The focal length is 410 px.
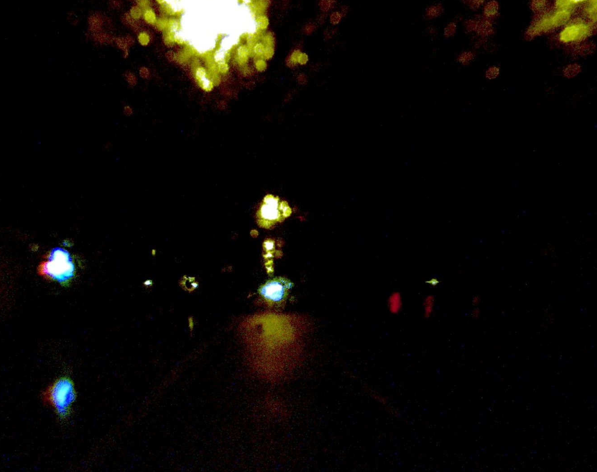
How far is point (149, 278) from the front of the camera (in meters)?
36.2

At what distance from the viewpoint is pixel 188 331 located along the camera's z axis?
16010 millimetres

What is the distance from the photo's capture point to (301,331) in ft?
44.4

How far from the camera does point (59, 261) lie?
16.6m

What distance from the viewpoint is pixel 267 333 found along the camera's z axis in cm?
1327

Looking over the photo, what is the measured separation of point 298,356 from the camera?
864cm

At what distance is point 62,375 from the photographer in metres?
8.29

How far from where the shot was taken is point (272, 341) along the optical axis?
11.0 metres

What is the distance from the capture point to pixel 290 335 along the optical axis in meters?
12.5
